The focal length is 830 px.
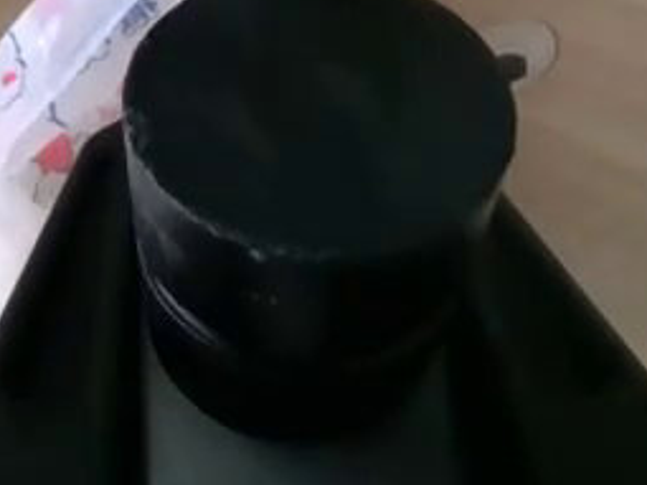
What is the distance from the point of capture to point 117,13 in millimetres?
532

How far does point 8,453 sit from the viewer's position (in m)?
0.07

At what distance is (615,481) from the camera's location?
0.07m

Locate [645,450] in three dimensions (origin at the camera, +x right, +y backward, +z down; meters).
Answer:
(0.027, -0.078, 0.018)

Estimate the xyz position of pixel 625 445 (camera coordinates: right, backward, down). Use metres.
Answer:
(0.026, -0.078, 0.018)

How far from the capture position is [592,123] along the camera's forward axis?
50.3cm

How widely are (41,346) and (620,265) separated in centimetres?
41.4

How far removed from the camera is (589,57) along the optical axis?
527 millimetres

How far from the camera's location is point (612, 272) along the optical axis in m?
0.46

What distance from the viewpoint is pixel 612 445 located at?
7.8 centimetres

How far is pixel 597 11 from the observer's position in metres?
0.54

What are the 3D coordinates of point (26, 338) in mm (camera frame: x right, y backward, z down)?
(-30, -82, 10)

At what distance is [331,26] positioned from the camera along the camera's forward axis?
7.6 cm
